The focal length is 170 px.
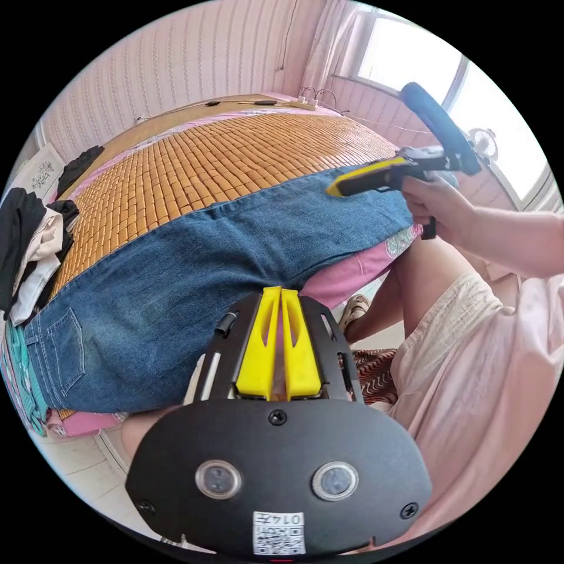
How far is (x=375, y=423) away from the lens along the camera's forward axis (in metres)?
0.042

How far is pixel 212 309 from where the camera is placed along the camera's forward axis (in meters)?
0.253

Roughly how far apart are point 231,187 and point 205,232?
0.629 feet

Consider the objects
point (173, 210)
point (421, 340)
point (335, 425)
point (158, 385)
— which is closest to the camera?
point (335, 425)

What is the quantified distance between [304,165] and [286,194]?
20.7 cm

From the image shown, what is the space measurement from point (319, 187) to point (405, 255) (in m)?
0.375

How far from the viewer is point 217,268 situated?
28.7 cm

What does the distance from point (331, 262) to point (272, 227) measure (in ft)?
0.475

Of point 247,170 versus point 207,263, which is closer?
point 207,263

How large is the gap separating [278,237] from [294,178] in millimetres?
235

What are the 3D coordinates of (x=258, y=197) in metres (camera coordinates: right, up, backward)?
(-0.062, 0.222, -0.369)

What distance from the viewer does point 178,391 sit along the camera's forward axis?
0.190 metres

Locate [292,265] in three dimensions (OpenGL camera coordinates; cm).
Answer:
(1.6, 4.0, -30.4)

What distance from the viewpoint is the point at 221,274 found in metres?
0.276

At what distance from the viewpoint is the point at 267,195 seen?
376 mm

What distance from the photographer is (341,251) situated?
333 millimetres

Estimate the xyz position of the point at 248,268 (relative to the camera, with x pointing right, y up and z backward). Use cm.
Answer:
(-6.2, 3.4, -28.9)

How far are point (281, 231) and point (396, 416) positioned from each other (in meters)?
0.424

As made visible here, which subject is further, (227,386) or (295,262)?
(295,262)

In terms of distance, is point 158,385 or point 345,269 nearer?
point 158,385

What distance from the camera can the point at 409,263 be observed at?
0.449 meters

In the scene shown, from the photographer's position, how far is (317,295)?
321 mm

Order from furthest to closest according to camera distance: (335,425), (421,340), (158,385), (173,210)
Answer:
(173,210)
(421,340)
(158,385)
(335,425)
